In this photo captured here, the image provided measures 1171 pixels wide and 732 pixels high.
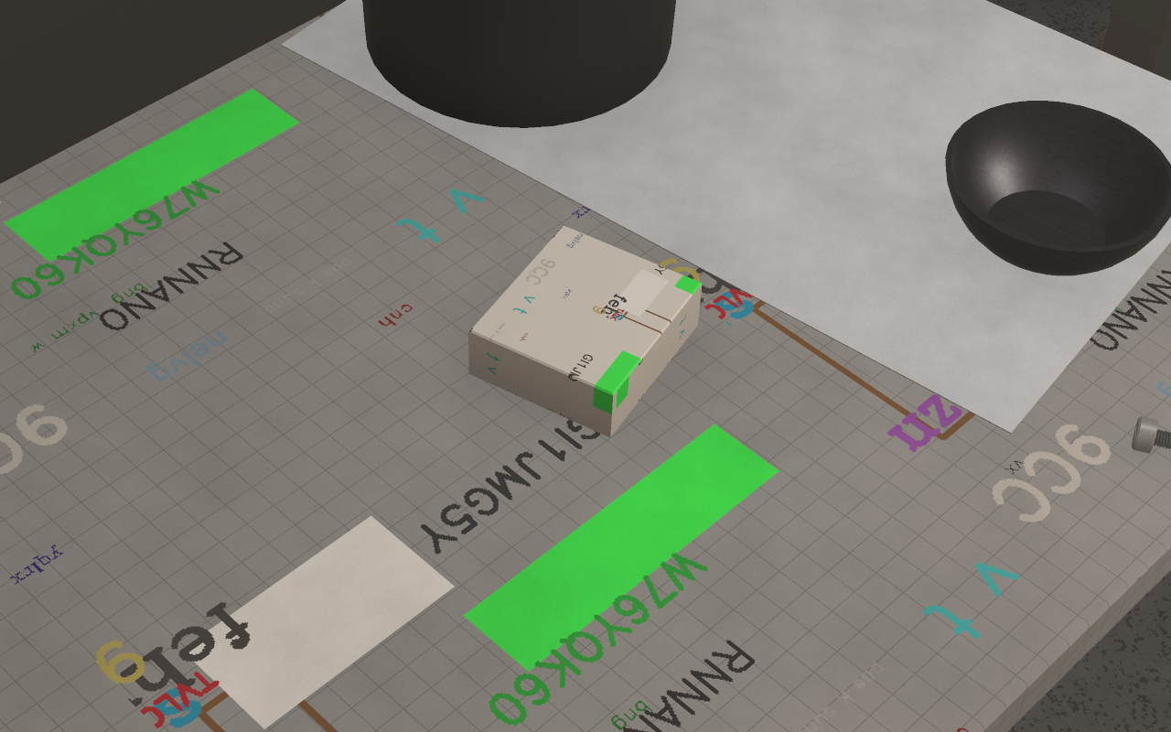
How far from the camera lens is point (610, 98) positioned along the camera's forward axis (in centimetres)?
102.5

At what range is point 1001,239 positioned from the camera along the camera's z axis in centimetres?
92.1

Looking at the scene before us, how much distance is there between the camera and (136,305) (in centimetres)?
92.2

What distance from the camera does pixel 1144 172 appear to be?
0.967m

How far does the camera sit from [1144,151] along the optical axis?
3.170 ft

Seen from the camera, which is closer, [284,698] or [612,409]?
[284,698]

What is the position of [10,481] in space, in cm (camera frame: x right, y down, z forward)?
(-24.4, 4.9, 84.6)

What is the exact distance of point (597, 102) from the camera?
3.352 ft

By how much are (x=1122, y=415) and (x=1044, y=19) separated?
1.731 m

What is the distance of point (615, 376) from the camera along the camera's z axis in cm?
86.1

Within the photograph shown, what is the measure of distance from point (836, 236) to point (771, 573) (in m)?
0.212

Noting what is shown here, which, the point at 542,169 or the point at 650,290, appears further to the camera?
the point at 542,169

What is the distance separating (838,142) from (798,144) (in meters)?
0.021

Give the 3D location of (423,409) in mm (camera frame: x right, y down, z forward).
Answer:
(-72, 19, 883)

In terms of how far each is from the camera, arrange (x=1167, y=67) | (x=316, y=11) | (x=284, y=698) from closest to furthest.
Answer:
(x=284, y=698) → (x=316, y=11) → (x=1167, y=67)

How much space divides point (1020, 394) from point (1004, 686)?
161 millimetres

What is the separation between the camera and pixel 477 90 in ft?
3.293
